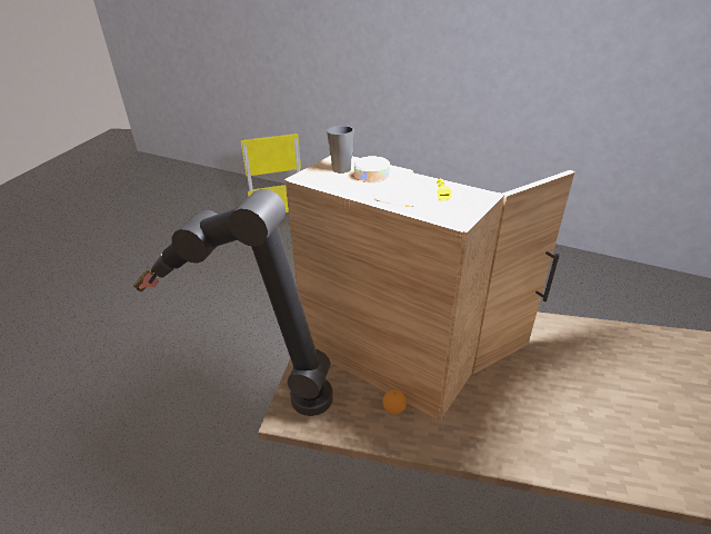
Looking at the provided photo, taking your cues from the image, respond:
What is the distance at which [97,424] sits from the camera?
2291mm

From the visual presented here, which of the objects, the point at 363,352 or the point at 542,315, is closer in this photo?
the point at 363,352

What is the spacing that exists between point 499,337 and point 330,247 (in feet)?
1.796

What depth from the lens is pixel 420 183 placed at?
1065mm

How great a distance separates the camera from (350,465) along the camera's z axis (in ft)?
6.911

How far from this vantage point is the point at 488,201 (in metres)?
0.979

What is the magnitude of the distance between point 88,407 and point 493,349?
2.164 m

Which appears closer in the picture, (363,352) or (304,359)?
(304,359)

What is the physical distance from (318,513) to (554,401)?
1184mm

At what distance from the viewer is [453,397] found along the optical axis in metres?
1.230

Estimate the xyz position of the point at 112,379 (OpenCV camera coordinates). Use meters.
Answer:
(-1.374, 0.638, 2.536)

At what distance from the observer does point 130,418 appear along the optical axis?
231.9cm

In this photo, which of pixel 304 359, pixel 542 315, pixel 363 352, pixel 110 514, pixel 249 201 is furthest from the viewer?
pixel 110 514

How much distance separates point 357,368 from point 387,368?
113 mm

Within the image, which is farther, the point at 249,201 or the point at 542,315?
the point at 542,315

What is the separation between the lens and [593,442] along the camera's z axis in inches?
44.76

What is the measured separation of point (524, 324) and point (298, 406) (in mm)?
678

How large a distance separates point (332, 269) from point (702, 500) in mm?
947

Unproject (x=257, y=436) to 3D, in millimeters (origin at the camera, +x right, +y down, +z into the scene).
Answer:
(-483, 831, 2232)

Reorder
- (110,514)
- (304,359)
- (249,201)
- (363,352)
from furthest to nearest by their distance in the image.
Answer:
(110,514), (363,352), (304,359), (249,201)

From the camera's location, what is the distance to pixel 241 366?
2.614 meters

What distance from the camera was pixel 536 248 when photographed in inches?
46.03

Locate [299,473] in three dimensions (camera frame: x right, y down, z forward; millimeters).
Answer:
(-255, 935, 2074)
